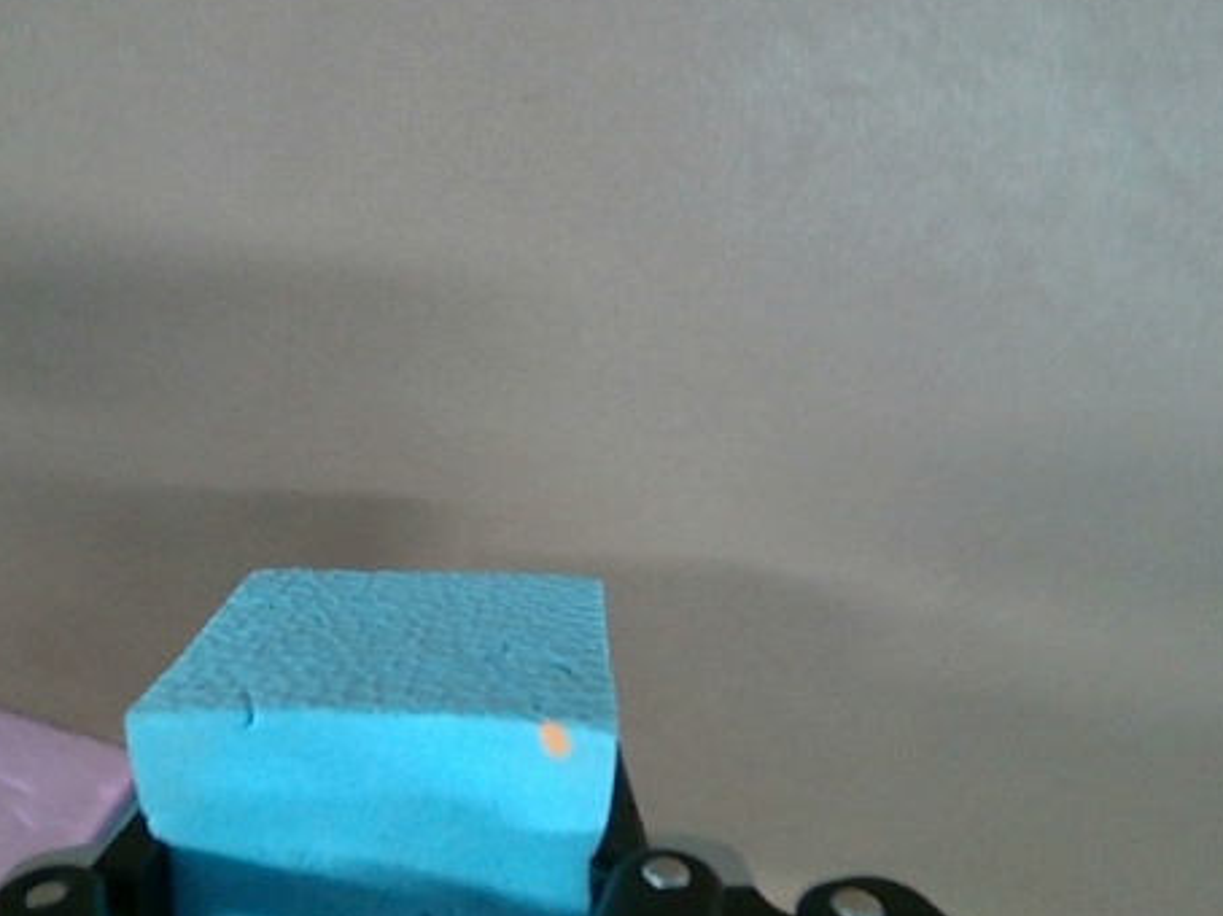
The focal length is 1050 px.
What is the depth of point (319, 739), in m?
0.115
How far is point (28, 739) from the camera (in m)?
0.263
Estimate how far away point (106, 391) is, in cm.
24.6
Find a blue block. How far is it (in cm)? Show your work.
Pixel: (375, 755)
Opposite edges: (141, 804), (607, 804)
Size in pixels = 607 - 141 = 466 px
True size ≈ 5.3 cm
Depth = focal length · true size / size in pixels = 1050 · 5.3 / 466 = 11.9 cm
